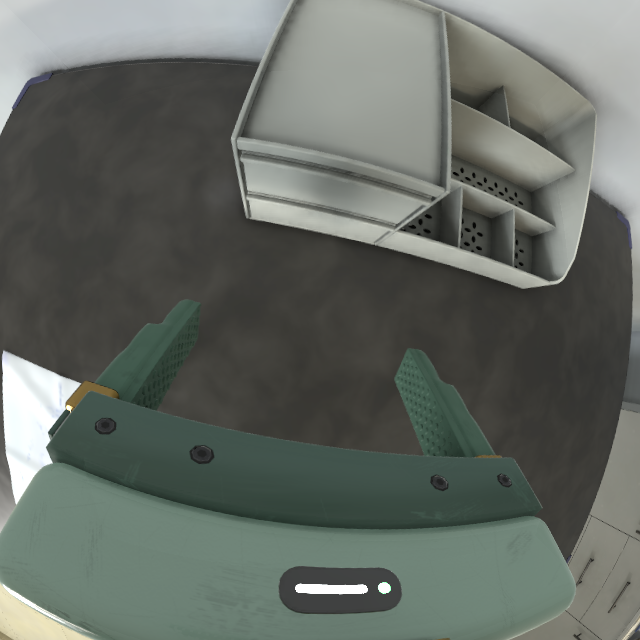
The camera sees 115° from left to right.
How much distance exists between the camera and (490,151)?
231 millimetres

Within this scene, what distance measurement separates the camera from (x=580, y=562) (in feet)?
2.555

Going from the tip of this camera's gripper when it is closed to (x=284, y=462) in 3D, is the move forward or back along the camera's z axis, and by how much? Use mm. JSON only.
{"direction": "back", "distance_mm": 94}

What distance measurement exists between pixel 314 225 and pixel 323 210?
38 mm

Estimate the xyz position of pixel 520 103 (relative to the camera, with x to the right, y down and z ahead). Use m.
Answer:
(0.191, -0.207, 0.212)

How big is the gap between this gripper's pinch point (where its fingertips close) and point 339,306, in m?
0.095

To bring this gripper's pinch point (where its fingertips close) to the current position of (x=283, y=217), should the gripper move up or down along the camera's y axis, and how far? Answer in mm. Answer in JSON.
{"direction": "up", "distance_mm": 85}

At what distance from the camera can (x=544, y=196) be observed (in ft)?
0.824

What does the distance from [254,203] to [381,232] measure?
89 mm

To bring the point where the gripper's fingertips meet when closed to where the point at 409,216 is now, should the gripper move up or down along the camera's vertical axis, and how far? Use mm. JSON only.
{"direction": "up", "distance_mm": 74}

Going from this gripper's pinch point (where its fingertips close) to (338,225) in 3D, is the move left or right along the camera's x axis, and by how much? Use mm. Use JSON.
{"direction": "right", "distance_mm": 21}

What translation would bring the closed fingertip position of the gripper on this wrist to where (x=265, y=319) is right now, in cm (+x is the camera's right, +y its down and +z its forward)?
(-3.2, -1.2, 8.1)

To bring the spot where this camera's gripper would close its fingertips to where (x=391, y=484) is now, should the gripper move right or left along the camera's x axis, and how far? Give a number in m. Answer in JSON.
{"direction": "right", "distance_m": 0.023}

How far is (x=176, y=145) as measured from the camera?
22.2 centimetres

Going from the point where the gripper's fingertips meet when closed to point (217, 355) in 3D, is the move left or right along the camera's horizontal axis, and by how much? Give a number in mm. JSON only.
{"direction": "left", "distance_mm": 68}

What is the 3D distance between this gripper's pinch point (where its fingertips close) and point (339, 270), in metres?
0.105

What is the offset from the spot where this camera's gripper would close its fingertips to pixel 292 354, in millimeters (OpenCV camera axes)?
(-13, 14, 84)

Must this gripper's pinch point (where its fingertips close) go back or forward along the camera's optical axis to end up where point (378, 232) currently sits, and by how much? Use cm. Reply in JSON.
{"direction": "forward", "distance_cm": 6.4}

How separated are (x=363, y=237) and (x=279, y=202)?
76 millimetres

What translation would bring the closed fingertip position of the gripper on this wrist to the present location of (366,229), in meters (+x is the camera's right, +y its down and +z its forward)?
(0.040, -0.075, 0.063)
